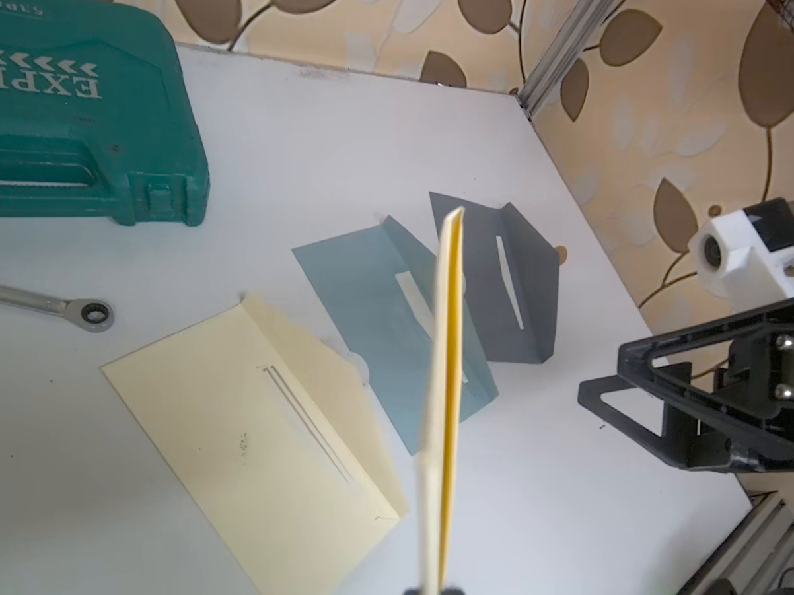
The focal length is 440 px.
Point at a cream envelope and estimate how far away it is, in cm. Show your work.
Pixel: (253, 409)
Edges: (195, 324), (363, 558)
Apparent size = √((363 − 195)² + (558 − 324)²) = 288 px
Actual size ≈ 21.7 cm
Depth = focal length × actual size / apparent size = 440 × 21.7 / 288 = 33.2 cm
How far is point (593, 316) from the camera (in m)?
0.598
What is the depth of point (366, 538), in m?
0.346
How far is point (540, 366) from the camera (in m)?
0.512
